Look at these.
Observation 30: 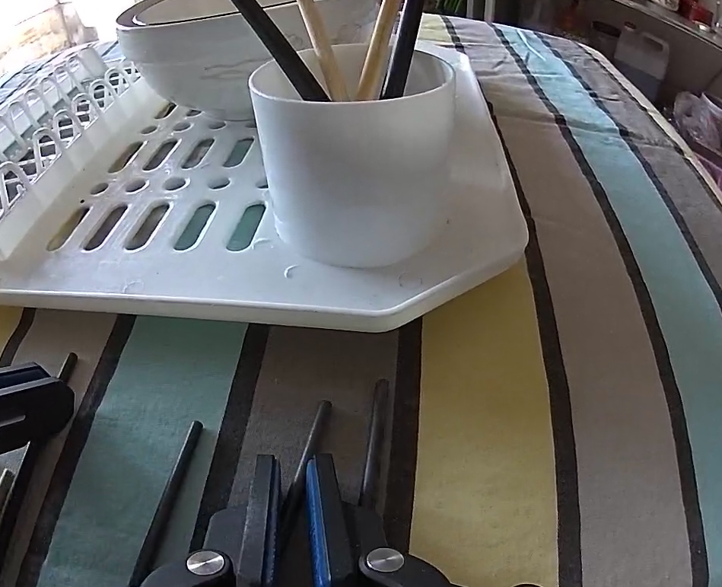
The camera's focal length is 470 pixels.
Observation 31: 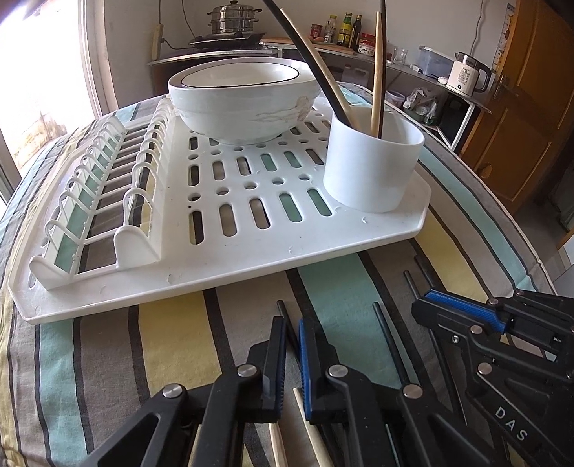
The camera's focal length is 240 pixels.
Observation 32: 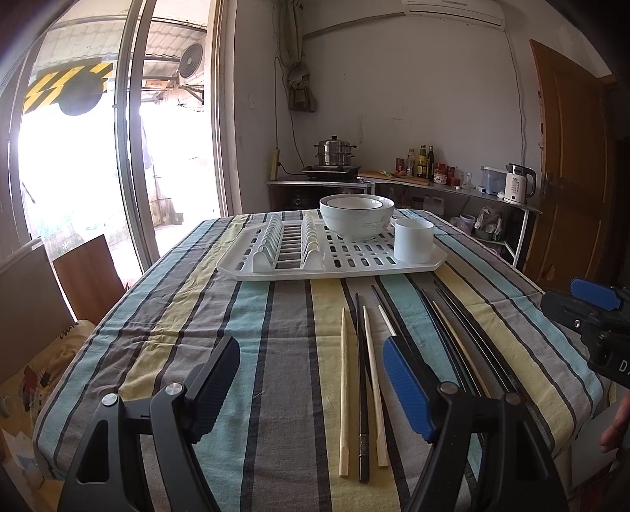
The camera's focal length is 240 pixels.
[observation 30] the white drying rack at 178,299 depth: 0.143 metres
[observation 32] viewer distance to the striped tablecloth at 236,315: 0.286 metres
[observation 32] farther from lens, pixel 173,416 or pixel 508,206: Pixel 508,206
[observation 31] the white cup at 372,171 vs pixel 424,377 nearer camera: Pixel 424,377
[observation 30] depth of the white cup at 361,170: 0.135 metres
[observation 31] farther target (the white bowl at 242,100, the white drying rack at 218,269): The white bowl
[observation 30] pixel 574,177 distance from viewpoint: 0.234 metres
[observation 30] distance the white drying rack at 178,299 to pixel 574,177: 0.210 metres
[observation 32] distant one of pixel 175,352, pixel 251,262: Pixel 251,262
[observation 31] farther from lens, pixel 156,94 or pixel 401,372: Pixel 156,94
